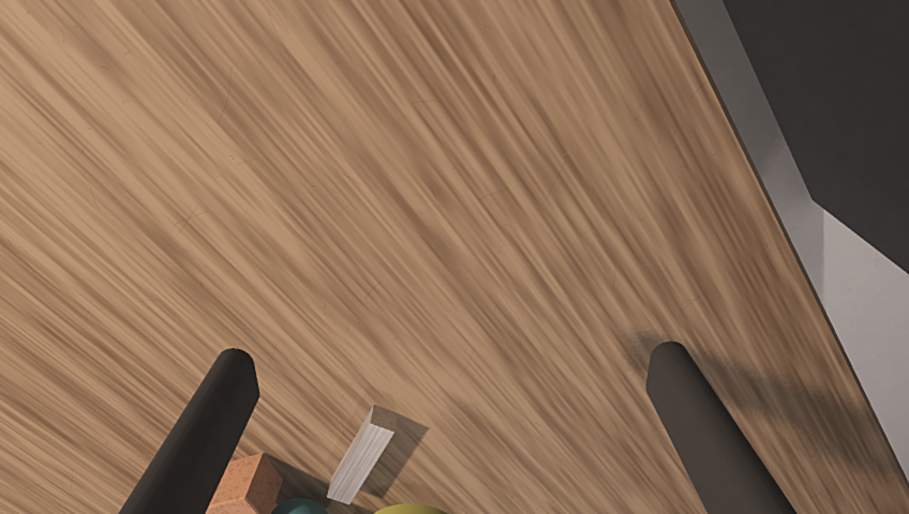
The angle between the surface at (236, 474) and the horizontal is 90°.
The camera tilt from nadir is 29°.
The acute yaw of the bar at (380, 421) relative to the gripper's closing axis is 63°.
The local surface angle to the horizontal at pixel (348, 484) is 0°.
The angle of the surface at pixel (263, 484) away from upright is 0°.
